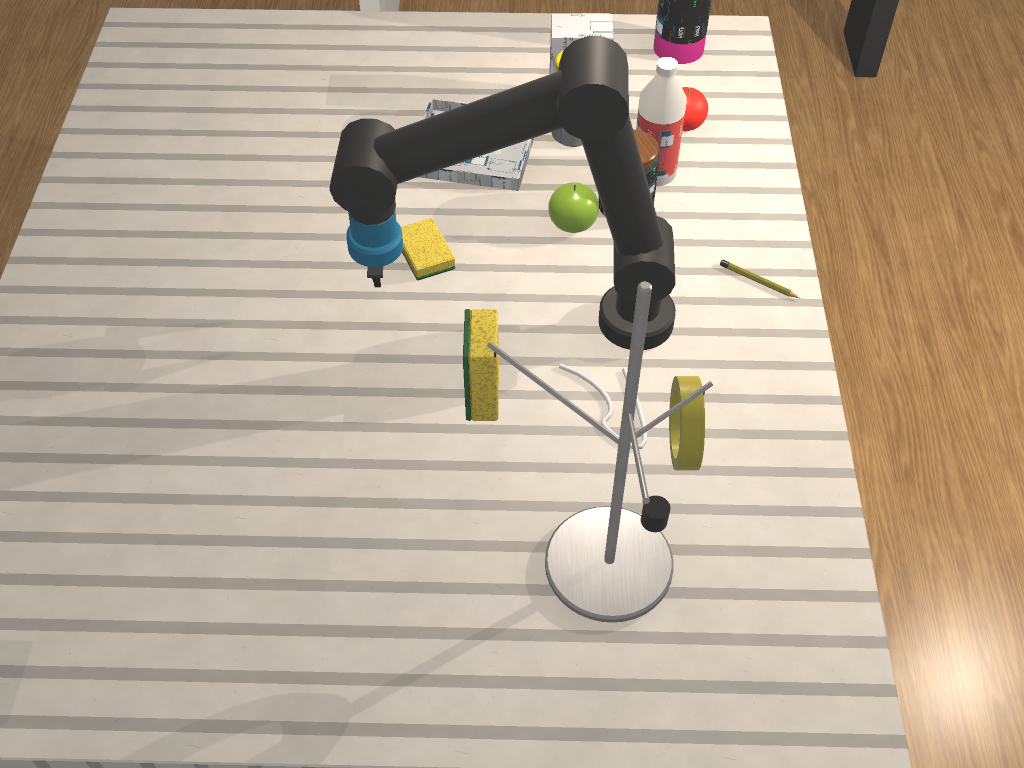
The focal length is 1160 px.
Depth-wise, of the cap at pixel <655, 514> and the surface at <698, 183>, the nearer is the cap at pixel <655, 514>.
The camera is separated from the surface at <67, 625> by 4.4 ft.
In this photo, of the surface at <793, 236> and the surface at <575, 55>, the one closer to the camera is the surface at <575, 55>.
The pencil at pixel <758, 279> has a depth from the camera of 5.5 ft.
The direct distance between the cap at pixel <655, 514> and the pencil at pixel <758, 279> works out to 2.5 ft.
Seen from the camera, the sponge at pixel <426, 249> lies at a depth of 5.6 ft.
